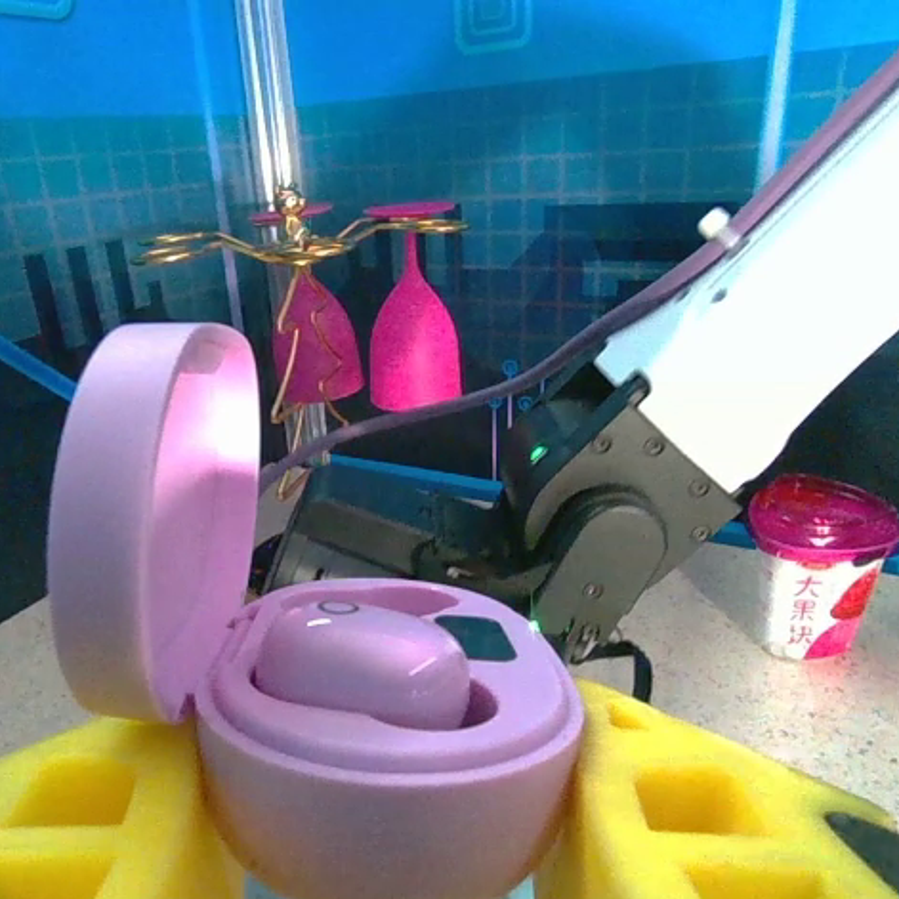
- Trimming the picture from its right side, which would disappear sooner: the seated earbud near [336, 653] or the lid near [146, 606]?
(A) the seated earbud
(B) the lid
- (A)
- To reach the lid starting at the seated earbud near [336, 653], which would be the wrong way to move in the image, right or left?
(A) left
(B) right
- (B)
